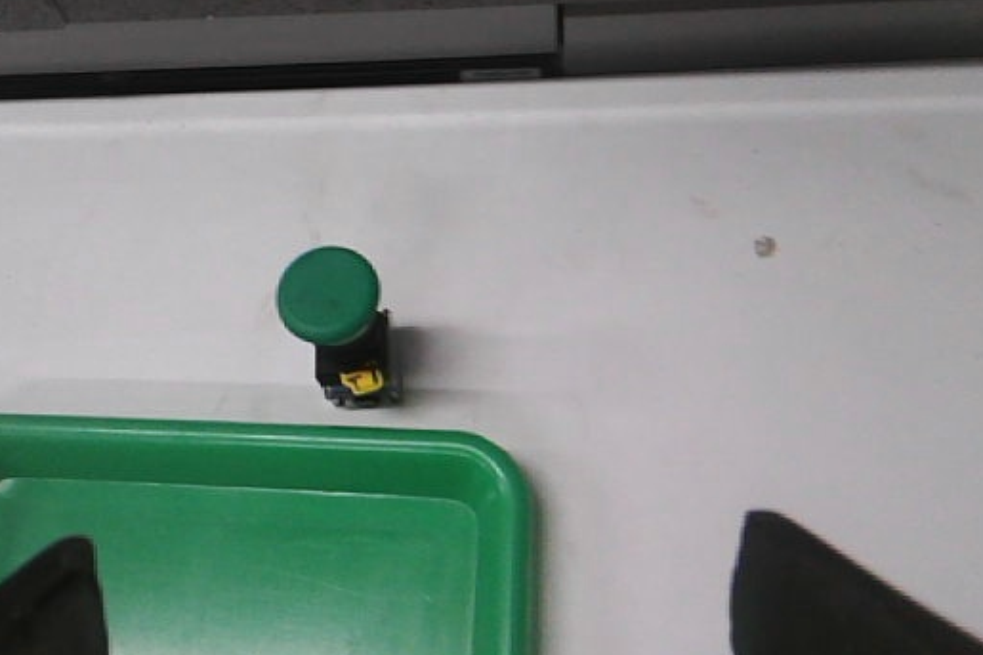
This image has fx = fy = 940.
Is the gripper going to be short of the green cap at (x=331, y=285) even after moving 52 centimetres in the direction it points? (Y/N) N
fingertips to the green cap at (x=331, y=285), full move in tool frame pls 3.2 centimetres to the left; 2.9 centimetres down; 22.4 centimetres forward
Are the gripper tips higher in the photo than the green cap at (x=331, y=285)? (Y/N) N
